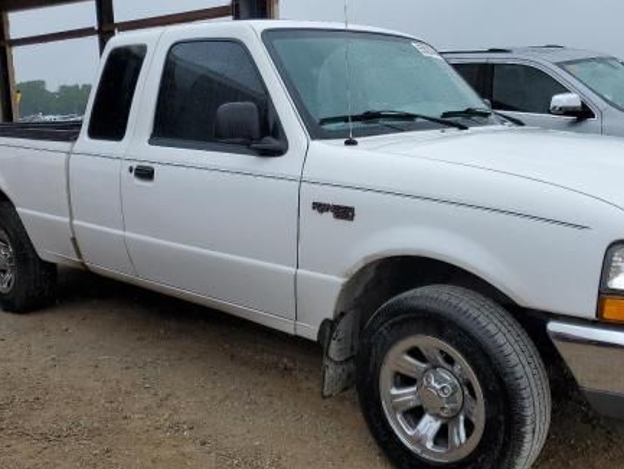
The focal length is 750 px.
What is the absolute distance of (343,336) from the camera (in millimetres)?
3245

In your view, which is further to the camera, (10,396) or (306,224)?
(10,396)

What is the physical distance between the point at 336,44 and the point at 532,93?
3.51 meters

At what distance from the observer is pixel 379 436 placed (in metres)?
3.04

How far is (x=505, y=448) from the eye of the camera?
2621 mm

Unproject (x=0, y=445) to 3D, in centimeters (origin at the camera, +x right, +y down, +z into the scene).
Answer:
(-138, 93, 344)

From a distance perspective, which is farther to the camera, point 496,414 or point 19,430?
point 19,430

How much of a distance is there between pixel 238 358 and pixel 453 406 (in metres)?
1.84

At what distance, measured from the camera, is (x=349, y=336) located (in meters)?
3.27

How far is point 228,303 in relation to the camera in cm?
371

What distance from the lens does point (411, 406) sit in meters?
2.92

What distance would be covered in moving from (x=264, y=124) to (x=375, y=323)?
3.45 ft

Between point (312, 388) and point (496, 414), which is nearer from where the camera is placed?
point (496, 414)

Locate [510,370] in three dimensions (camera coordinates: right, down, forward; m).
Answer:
(0.69, 0.47, 2.55)

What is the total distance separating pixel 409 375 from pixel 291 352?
1600mm

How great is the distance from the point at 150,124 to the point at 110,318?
171 centimetres

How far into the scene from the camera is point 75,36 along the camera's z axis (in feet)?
44.8

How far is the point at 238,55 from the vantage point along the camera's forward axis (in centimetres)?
362

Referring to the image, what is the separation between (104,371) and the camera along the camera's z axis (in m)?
4.26

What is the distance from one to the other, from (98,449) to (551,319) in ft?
6.71

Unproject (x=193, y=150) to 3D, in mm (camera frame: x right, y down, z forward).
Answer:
(-580, -413, 3742)

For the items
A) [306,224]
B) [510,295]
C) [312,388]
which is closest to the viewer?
[510,295]

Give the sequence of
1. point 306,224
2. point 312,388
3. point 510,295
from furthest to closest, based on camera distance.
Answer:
point 312,388, point 306,224, point 510,295
